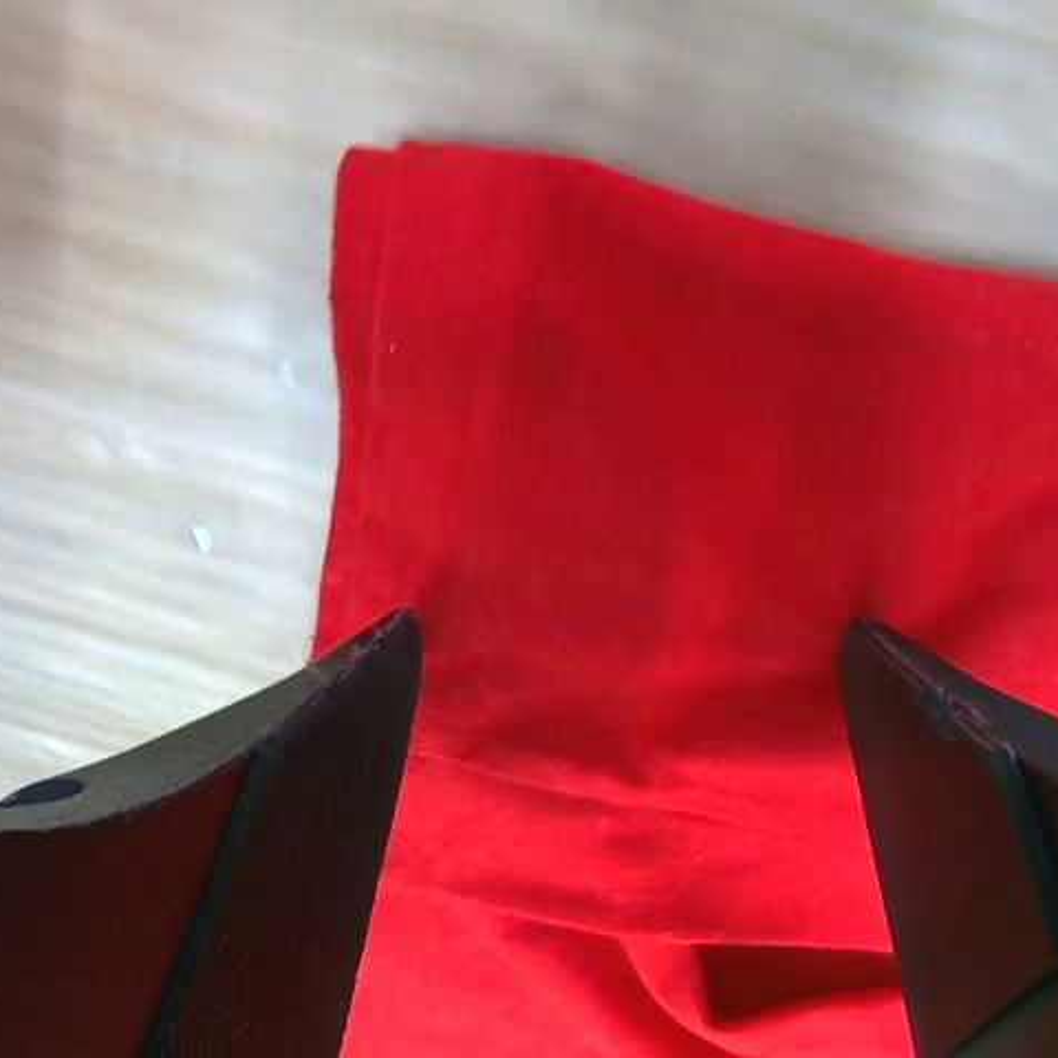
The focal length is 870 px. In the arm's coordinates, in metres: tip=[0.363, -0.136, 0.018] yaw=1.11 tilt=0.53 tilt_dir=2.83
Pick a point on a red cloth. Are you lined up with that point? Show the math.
Red cloth: at (662, 435)
Going straight down, the gripper lands at: (638, 633)
Error right in the picture ≈ 0.004 m
Error up in the picture ≈ 0.035 m
Picture right, in the arm's axes = (cos(yaw), sin(yaw)) = (cos(1.11), sin(1.11)) = (0.445, 0.896)
Picture up, in the arm's axes = (-sin(yaw), cos(yaw)) = (-0.896, 0.445)
Move = error right × picture right + error up × picture up = 0.004 × (0.445, 0.896) + 0.035 × (-0.896, 0.445) = (-0.030, 0.019) m
Goal = tip + move = (0.363, -0.136) + (-0.030, 0.019) = (0.333, -0.117) m
Length of the move = √((-0.030)² + 0.019²) = 0.036 m
Lined up (within 0.02 m)? 0.036 ≥ 0.02, so no
